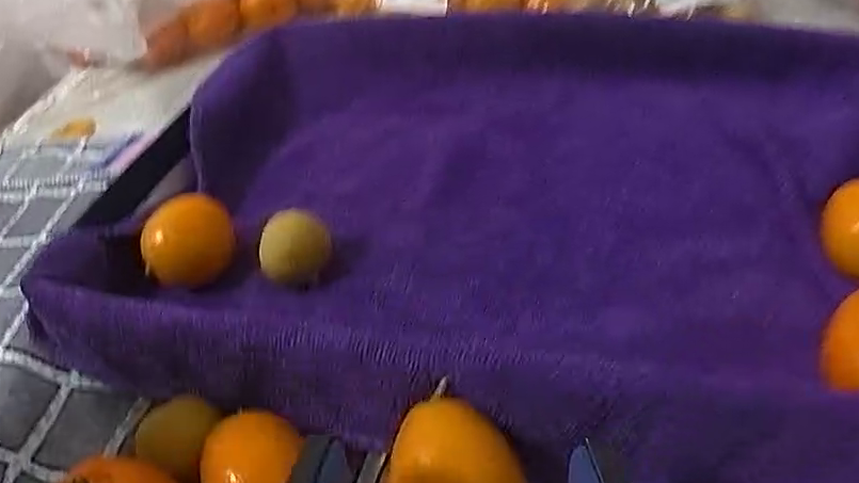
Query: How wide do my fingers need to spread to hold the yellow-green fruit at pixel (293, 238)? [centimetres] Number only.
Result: 2.4
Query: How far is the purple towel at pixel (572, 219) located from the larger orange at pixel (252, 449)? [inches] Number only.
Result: 5.2
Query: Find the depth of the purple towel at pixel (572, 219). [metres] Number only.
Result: 0.225
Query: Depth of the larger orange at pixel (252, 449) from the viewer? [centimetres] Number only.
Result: 14.9
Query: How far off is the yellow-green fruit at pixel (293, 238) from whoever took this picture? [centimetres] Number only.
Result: 21.2
